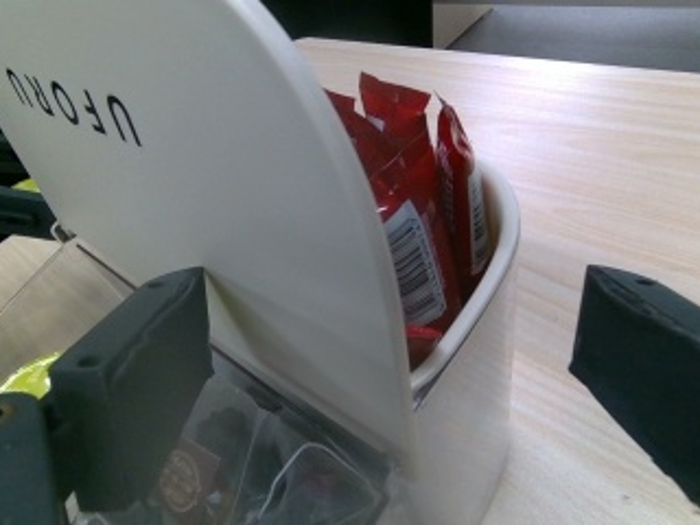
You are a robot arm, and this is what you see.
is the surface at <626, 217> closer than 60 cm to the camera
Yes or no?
yes
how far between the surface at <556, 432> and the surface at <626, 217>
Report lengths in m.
0.141 m
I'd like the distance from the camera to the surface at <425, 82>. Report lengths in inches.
17.4 in
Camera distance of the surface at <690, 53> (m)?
1.396 m
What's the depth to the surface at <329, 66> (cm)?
51.6 cm
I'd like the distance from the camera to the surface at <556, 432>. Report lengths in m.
0.206 m
